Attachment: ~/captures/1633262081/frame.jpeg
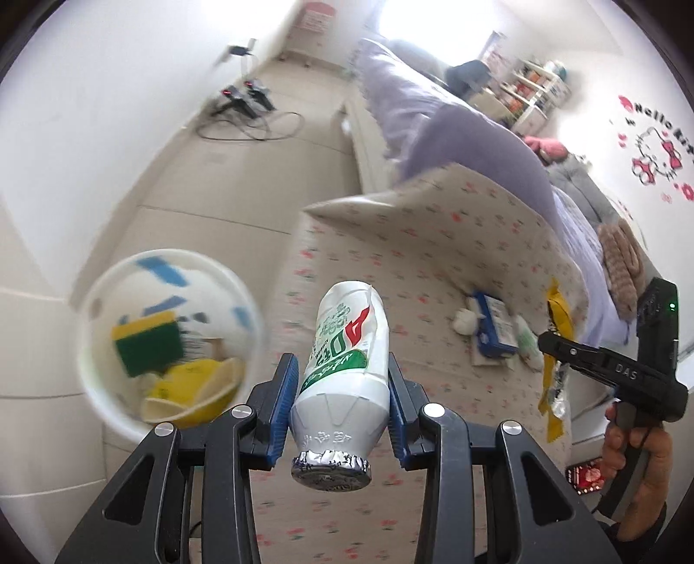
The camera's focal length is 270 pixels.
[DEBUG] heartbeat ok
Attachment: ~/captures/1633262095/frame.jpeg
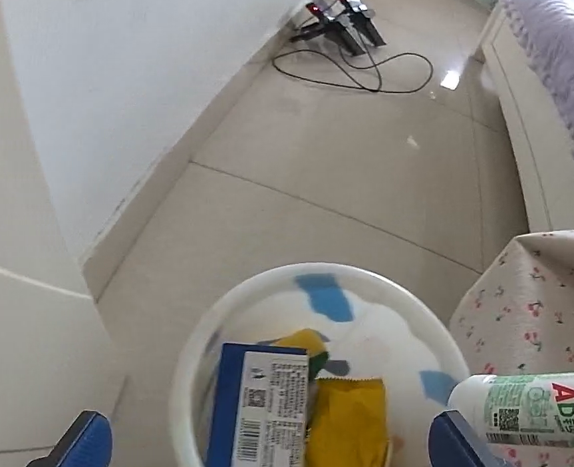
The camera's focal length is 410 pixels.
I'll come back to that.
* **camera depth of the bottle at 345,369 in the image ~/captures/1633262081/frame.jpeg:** 8.9cm.
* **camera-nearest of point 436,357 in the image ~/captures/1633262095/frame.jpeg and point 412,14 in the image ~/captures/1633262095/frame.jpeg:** Point 436,357 in the image ~/captures/1633262095/frame.jpeg.
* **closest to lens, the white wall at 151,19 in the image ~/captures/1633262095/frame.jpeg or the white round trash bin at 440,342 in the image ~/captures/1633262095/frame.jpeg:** The white round trash bin.
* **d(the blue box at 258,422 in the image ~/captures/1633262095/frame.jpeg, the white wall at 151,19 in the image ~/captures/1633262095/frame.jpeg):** 43.6cm.
